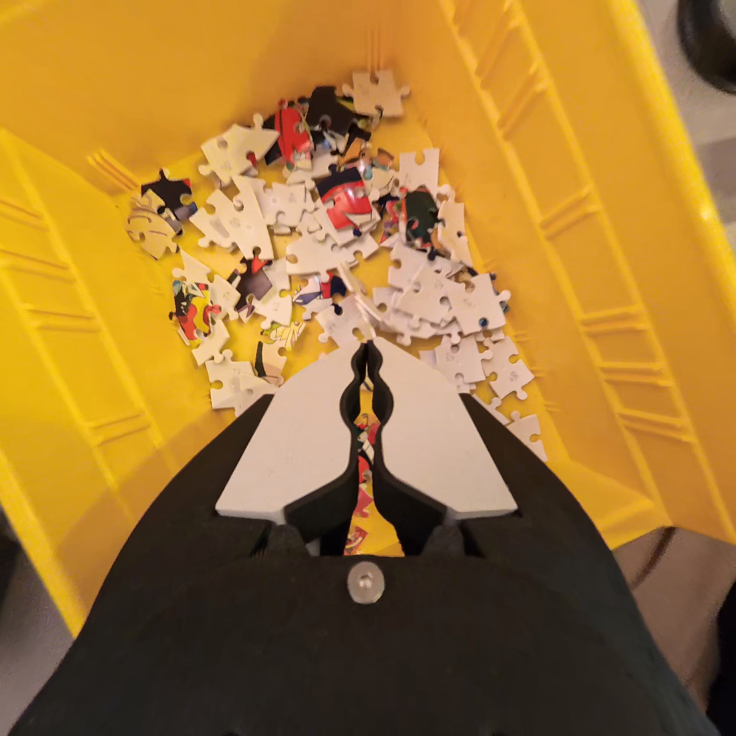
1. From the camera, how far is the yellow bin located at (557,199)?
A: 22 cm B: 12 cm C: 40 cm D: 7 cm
B
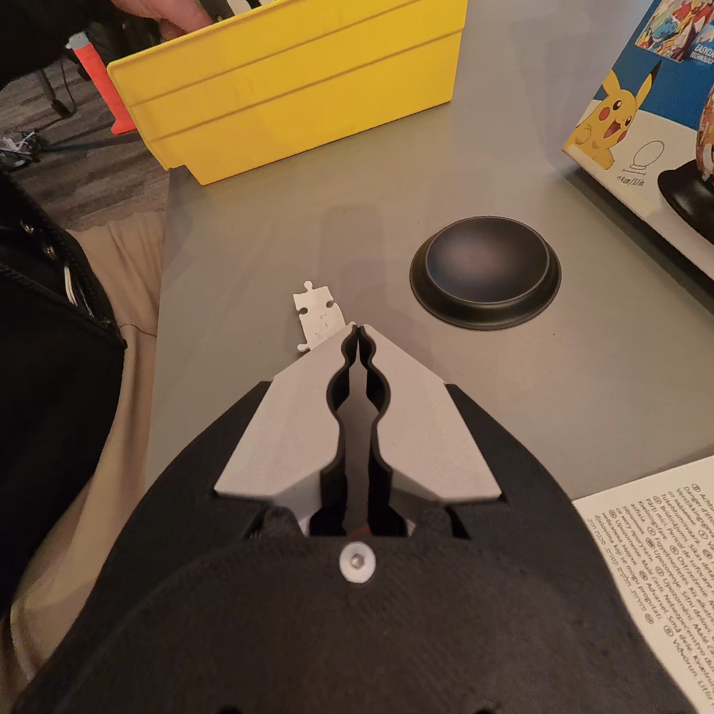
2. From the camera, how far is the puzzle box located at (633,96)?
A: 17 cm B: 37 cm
A
